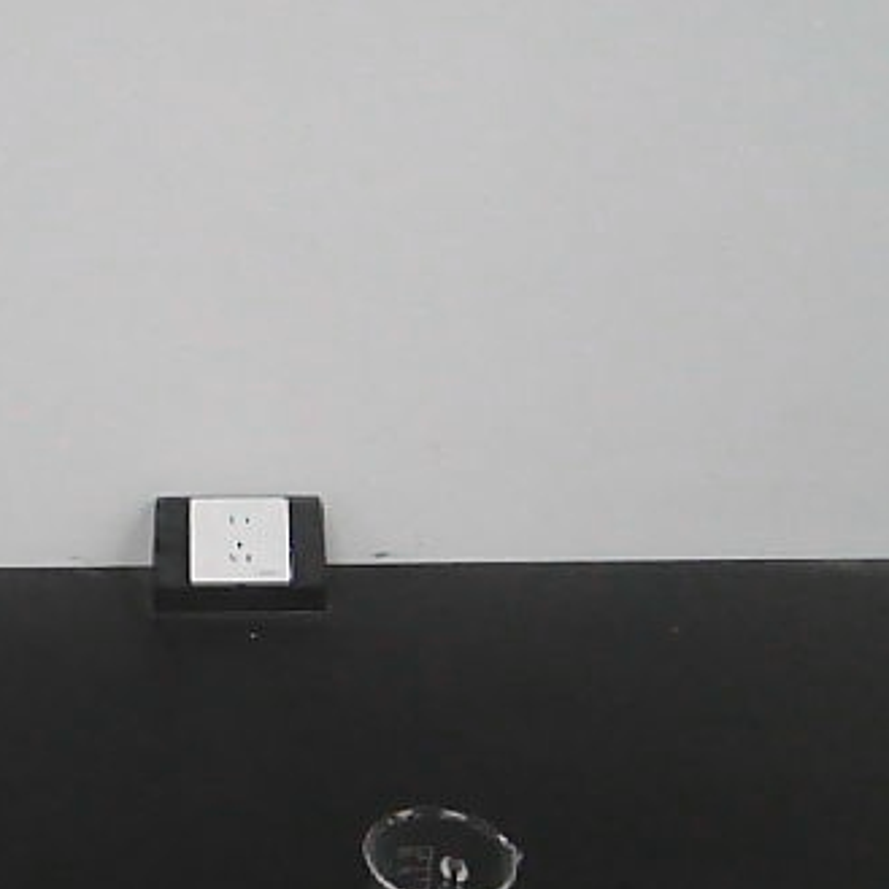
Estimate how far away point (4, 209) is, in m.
1.059
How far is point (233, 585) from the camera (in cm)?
110.6
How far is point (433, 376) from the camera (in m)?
1.125
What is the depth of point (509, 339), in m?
1.116
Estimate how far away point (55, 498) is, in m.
1.165
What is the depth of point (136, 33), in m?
1.013
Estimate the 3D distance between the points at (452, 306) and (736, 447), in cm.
28.6
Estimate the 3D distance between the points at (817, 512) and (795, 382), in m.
0.127
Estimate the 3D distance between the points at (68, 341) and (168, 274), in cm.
10.0
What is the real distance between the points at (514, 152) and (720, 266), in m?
0.201
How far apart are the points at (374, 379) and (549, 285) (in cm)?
16.1
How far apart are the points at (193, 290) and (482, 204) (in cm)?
24.0
